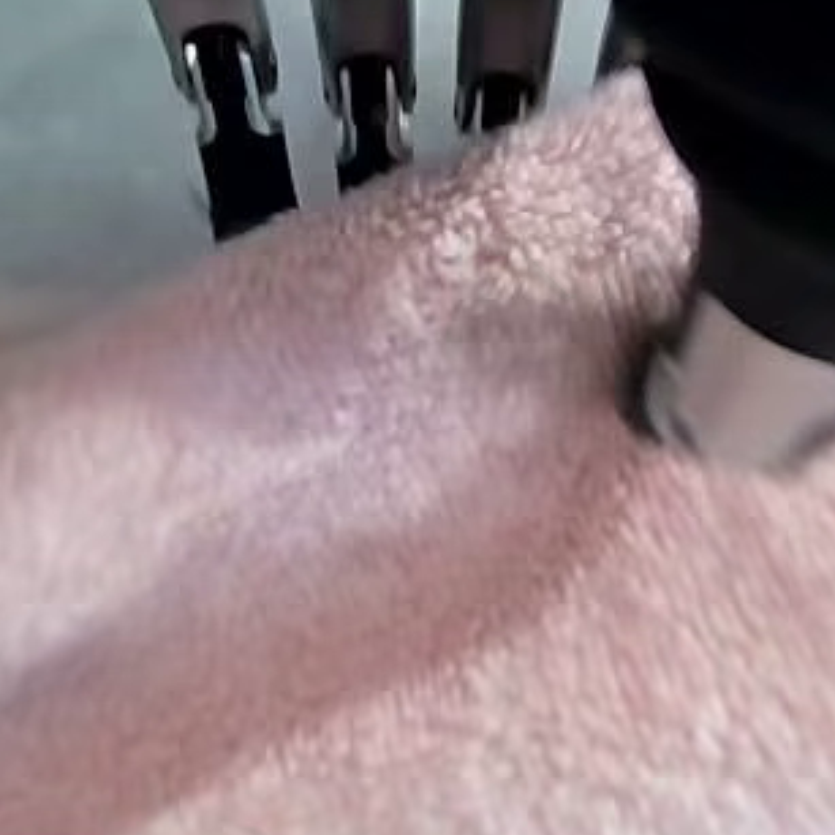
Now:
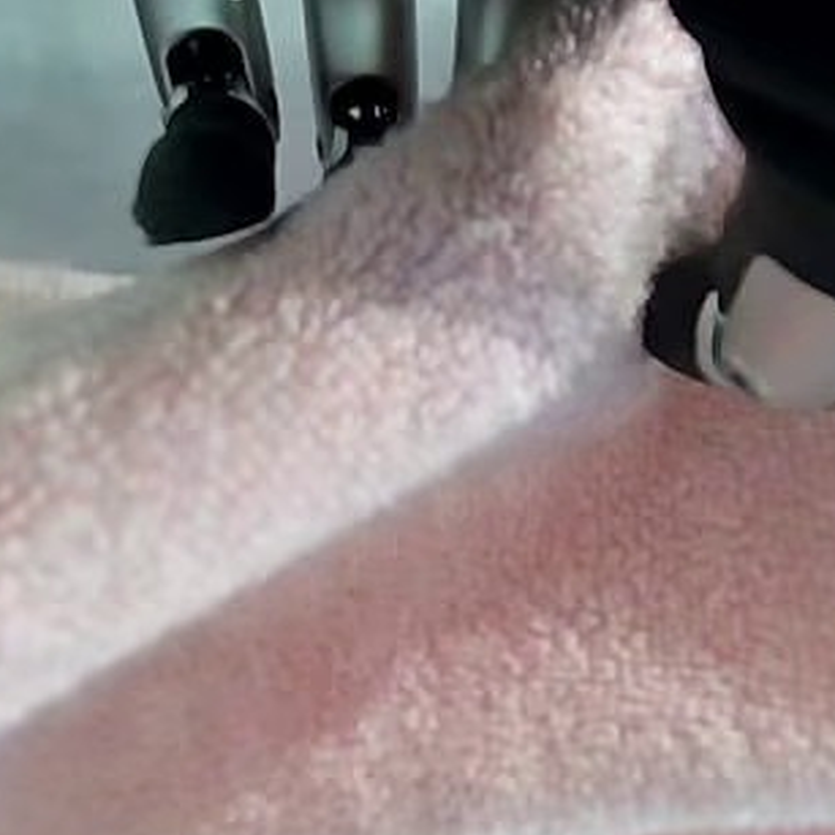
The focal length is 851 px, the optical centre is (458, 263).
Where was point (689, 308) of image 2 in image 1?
moved
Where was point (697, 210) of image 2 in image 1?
out of view
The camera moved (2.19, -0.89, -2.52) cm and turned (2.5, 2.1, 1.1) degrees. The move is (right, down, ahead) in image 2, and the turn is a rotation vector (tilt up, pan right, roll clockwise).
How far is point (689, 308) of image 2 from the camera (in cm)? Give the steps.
Match in image 1: it moved, so can't triangulate
Depth ≈ 12.7 cm
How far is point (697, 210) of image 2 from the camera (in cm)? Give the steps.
Match in image 1: out of view, so can't triangulate
Depth ≈ 13.3 cm
